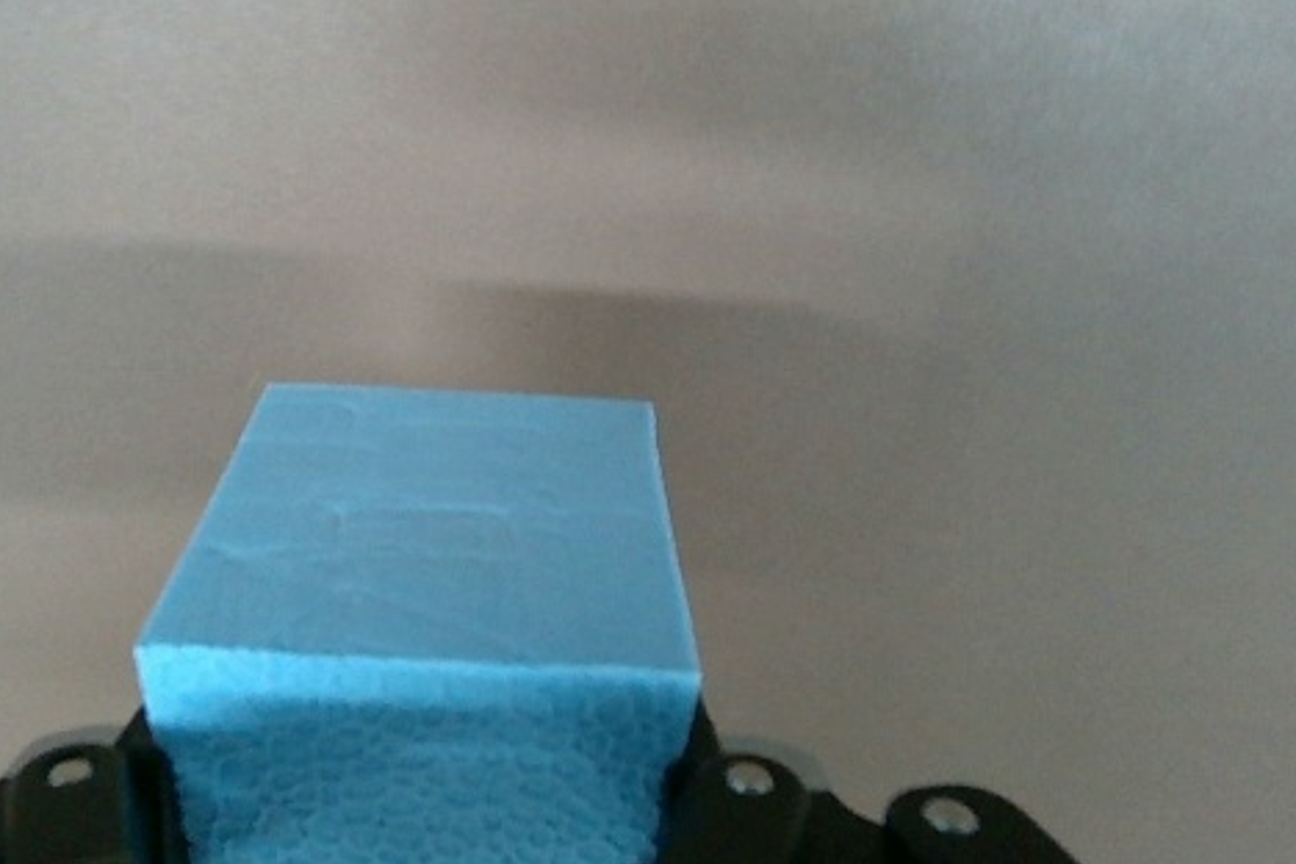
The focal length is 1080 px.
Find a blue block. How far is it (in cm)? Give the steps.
Location: (419, 660)
Edges: (139, 674), (699, 674)
Size in the image = 699 − 139 = 560 px
Physical size ≈ 5.9 cm
Distance from the camera = focal length × physical size / size in the image = 1080 × 5.9 / 560 = 11.4 cm
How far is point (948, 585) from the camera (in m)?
0.28
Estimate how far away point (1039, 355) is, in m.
0.26
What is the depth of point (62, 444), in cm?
26.6
